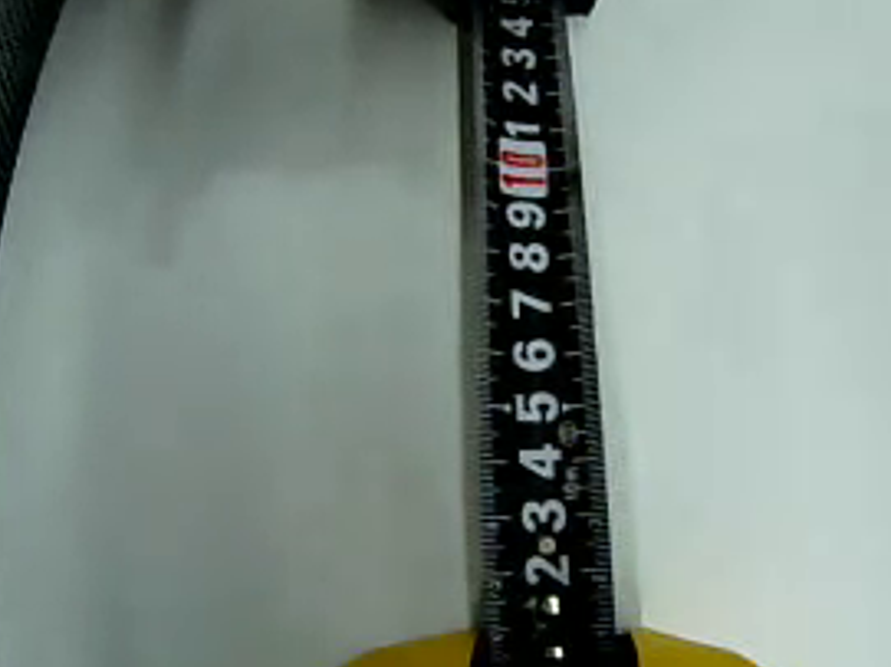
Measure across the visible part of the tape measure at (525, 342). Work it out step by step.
True size ~ 2.1 cm
Endpoints: (474, 343), (592, 341)
Apparent size = sqrt((592 - 474)**2 + (343 - 341)**2) = 118 px
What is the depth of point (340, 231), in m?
0.155
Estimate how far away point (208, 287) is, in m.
0.152
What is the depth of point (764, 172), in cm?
15.5
